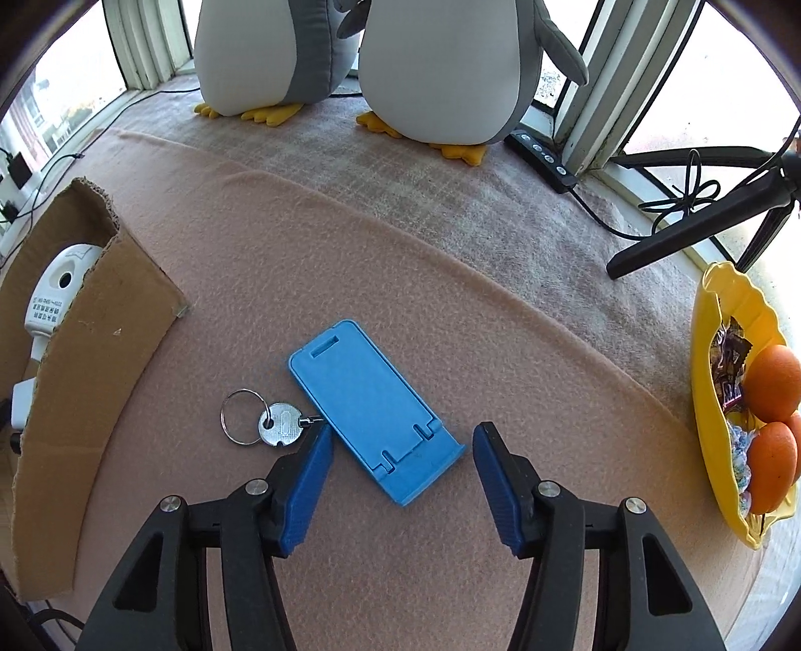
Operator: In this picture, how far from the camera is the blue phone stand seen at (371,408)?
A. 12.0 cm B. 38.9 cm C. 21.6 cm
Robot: A
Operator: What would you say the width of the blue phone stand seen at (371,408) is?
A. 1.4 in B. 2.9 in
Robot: A
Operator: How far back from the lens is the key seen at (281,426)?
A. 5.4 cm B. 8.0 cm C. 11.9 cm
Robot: C
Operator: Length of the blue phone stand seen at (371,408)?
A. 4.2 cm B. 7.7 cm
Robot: B
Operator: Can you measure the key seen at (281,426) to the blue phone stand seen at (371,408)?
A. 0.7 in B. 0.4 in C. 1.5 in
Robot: C
